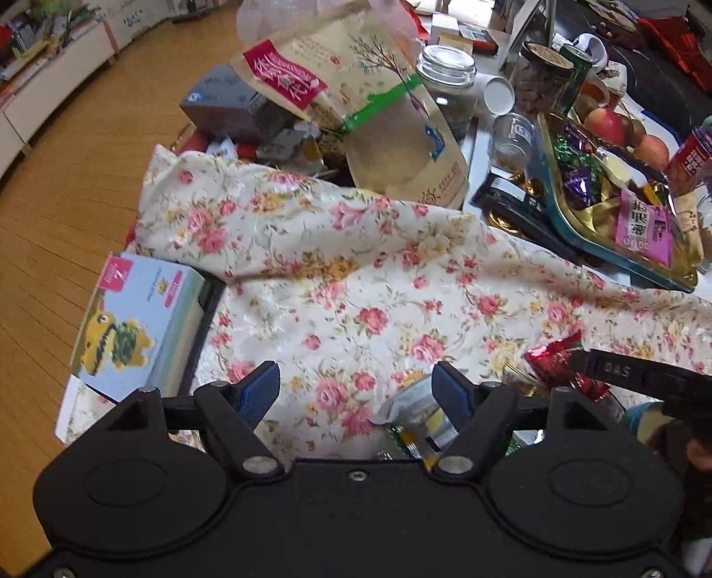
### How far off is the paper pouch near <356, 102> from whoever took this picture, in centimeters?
Close to 23.7 cm.

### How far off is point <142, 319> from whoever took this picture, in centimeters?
Close to 23.5 cm.

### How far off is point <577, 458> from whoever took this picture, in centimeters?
Close to 5.3 cm.

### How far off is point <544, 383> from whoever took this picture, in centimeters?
Close to 26.4 cm.

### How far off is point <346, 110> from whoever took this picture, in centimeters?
Close to 23.2 cm.

